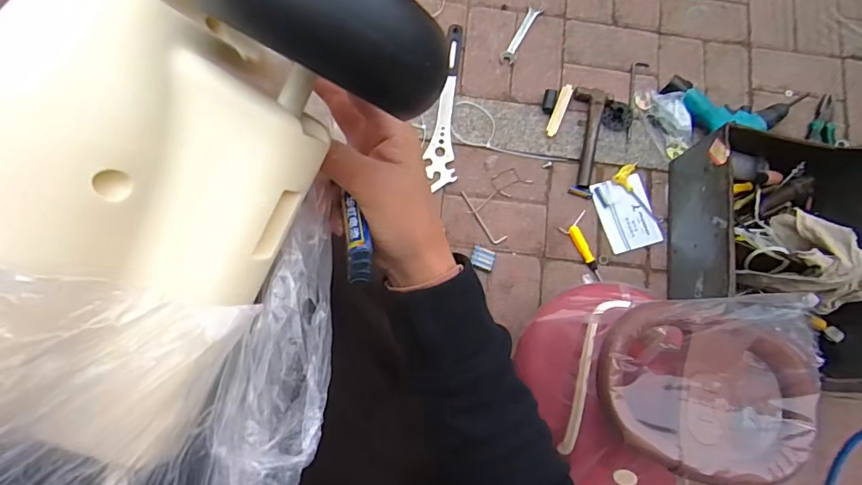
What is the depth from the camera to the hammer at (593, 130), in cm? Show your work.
Opposite edges: (587, 87), (587, 186)
Physical size across the line of sight ≈ 18.8 cm
Apparent size = 186 - 87 = 99 px
Focal length ≈ 480 px
Distance = focal length * physical size / apparent size = 480 * 18.8 / 99 = 91.2 cm
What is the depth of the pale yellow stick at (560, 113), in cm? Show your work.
Opposite edges: (569, 84), (549, 137)
Physical size across the line of sight ≈ 11.0 cm
Apparent size = sqrt((569 - 549)^2 + (137 - 84)^2) = 57 px
Distance = focal length * physical size / apparent size = 480 * 11.0 / 57 = 92.6 cm
